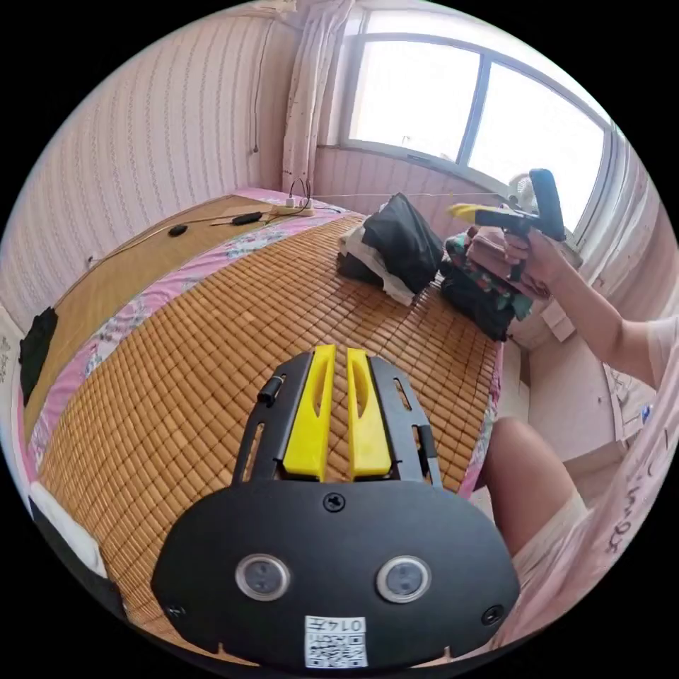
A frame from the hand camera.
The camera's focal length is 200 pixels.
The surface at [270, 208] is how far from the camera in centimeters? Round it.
102
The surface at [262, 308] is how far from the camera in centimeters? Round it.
52
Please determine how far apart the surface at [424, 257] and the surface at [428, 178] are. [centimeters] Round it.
118
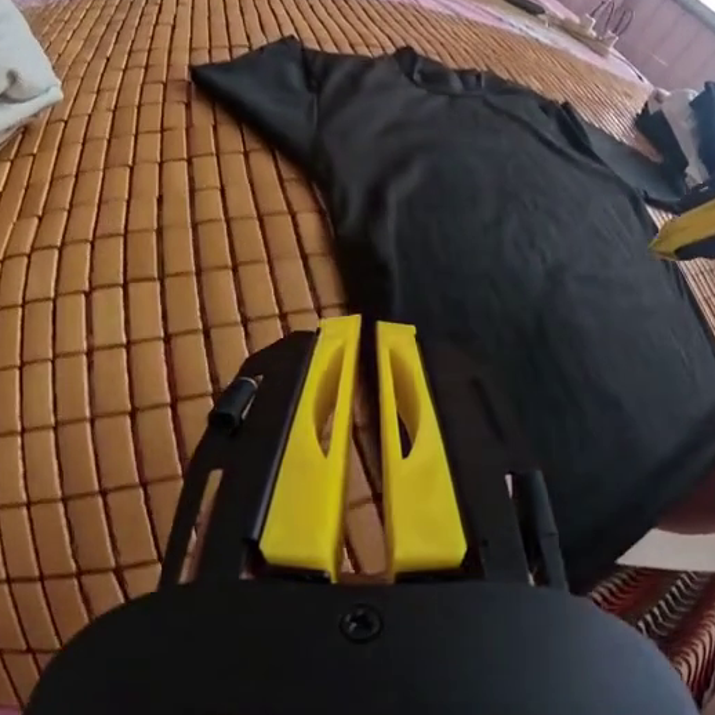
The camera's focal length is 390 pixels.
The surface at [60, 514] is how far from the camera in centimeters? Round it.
17
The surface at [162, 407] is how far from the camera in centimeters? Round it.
21
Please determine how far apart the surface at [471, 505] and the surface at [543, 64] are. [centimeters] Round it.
94
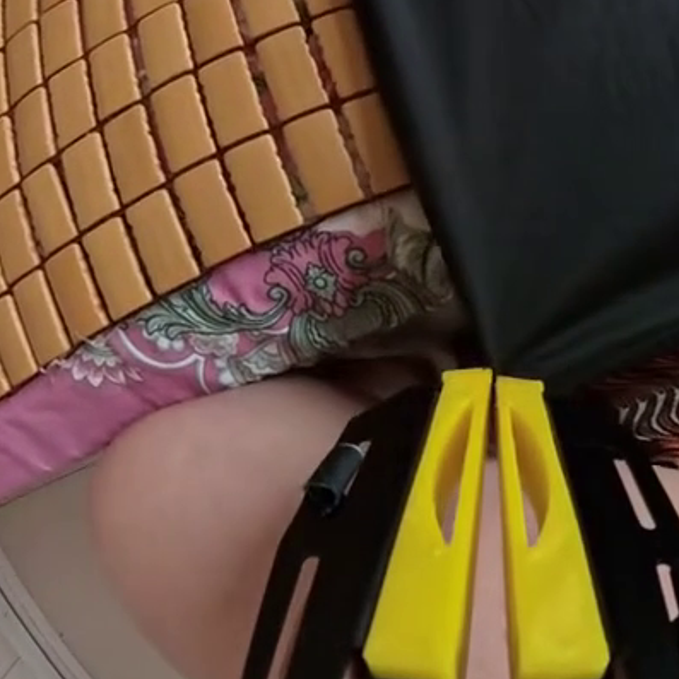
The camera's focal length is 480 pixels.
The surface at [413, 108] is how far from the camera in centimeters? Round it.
18
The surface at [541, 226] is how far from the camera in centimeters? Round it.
19
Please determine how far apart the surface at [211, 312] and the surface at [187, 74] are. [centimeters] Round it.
10
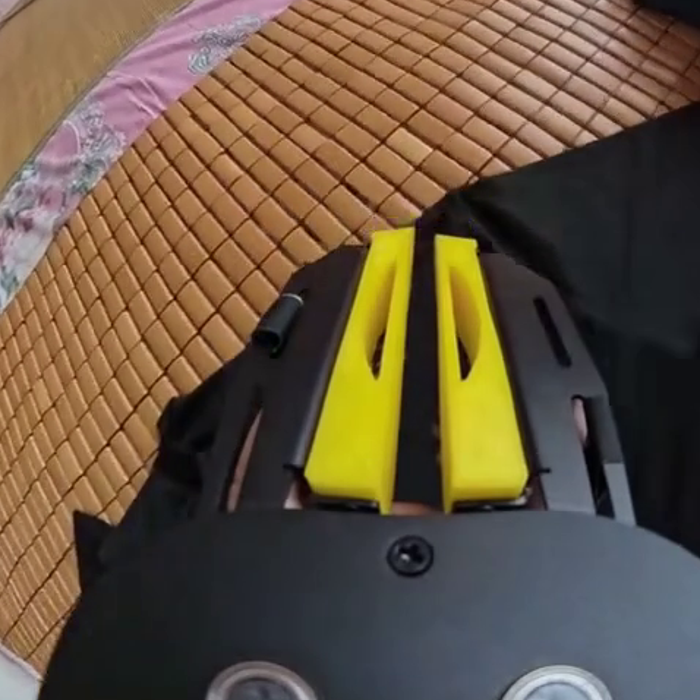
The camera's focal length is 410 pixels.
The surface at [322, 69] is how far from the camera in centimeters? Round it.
38
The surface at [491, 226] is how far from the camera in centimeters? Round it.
30
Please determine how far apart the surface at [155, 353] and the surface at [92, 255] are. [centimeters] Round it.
16
